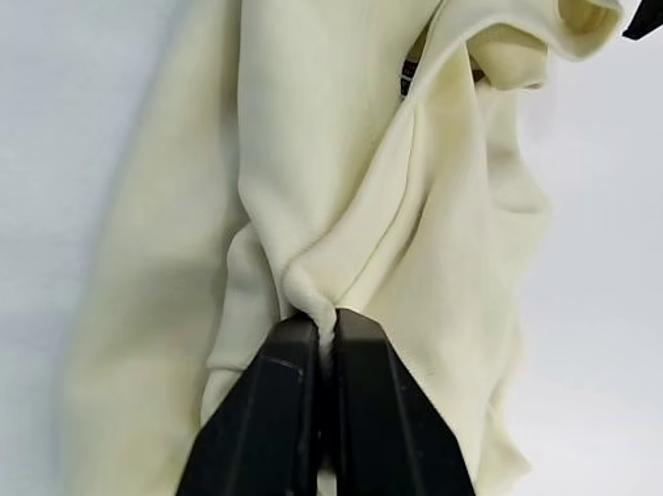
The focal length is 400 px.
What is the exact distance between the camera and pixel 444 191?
0.136 m

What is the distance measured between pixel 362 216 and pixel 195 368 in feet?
0.195

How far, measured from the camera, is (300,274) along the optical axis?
3.68 inches

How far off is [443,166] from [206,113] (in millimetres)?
78

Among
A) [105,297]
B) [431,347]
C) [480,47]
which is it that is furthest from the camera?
[480,47]

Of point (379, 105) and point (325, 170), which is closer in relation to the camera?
point (325, 170)

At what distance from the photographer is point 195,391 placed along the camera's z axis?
94mm

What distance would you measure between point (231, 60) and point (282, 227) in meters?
0.049

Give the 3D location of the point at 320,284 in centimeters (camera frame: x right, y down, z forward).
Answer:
(-0.3, 0.9, 9.7)

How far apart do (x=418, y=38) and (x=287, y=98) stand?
6.8 cm

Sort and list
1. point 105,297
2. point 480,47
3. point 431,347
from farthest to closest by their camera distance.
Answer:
1. point 480,47
2. point 431,347
3. point 105,297

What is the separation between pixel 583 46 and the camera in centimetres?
16.3

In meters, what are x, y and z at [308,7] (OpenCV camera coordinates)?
(-0.006, -0.064, 0.116)

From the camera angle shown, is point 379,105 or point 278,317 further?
point 379,105

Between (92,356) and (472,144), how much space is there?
0.439 ft

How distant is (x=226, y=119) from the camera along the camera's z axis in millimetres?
112

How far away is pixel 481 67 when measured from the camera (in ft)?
0.533

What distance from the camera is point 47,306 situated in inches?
3.53

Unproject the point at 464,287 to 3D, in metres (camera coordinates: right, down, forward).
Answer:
(0.044, 0.013, 0.130)

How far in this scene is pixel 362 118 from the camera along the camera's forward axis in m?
0.129

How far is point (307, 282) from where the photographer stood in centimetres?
9.3

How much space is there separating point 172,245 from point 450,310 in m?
0.083
